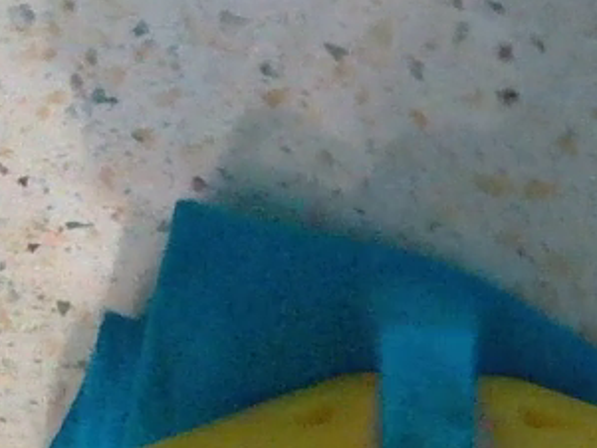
closest between the surface at [193, 439] and the surface at [143, 108] = The surface at [193, 439]
estimated depth of the surface at [20, 72] = 10cm
the surface at [6, 193] observed depth = 11cm
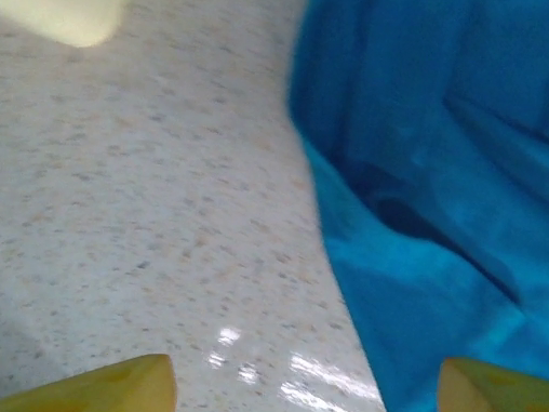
closest between the surface at [520, 400] and the surface at [82, 321] = The surface at [520, 400]
estimated depth of the surface at [115, 23] = 23cm
the surface at [466, 190] observed depth = 19cm
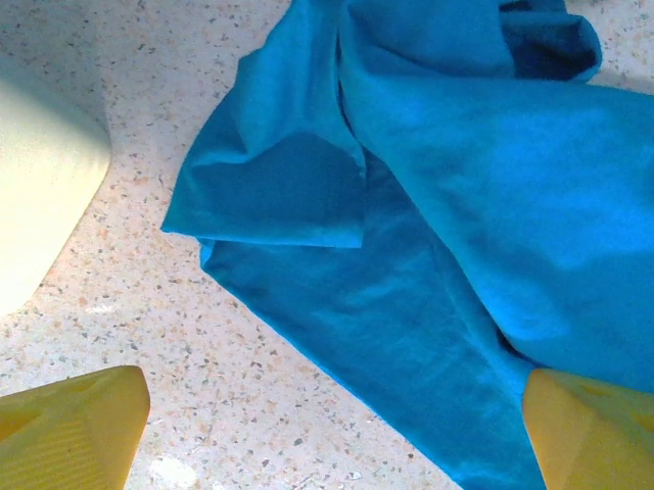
closest between the surface at [436, 208] and the surface at [380, 255] = The surface at [436, 208]
estimated depth of the surface at [416, 47] = 19cm
the surface at [460, 384] observed depth = 19cm
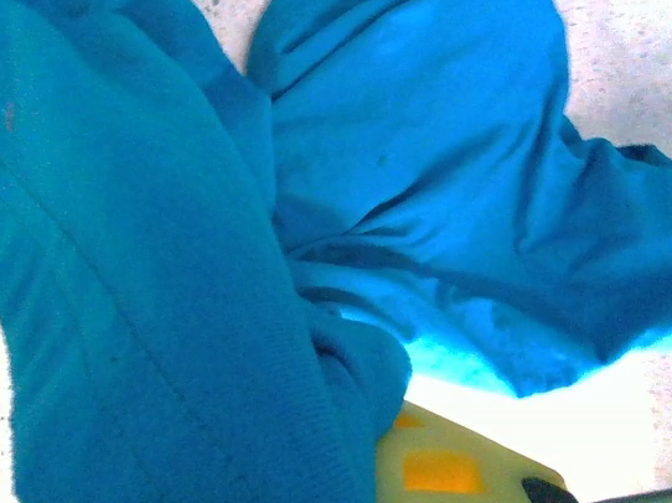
closest between the surface at [526, 406] and the surface at [248, 148] = The surface at [248, 148]
estimated depth of the surface at [309, 151] = 24cm
the surface at [461, 89] observed depth = 27cm
